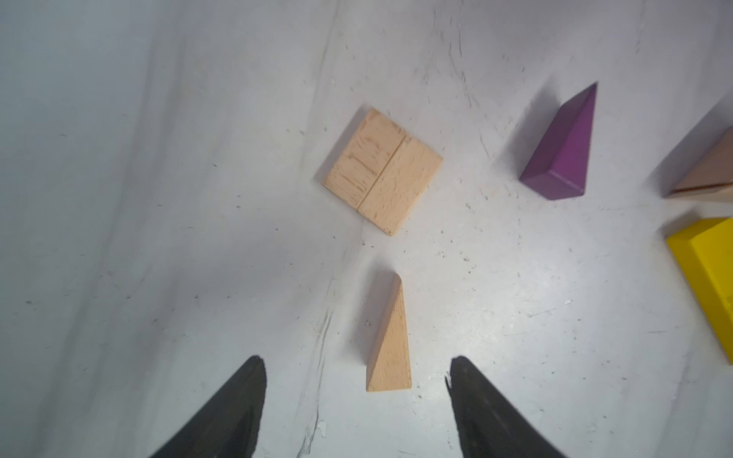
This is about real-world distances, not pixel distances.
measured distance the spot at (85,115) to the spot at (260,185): 14.0 cm
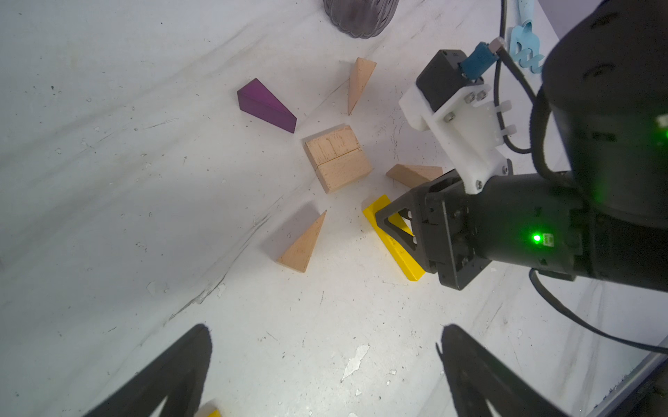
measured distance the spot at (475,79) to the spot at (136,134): 29.1 cm
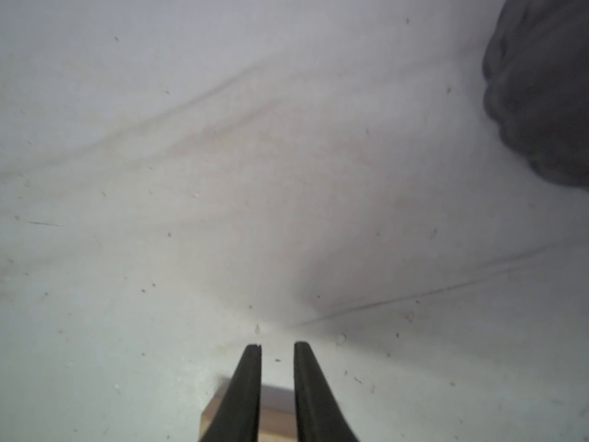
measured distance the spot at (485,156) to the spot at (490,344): 7.9 cm
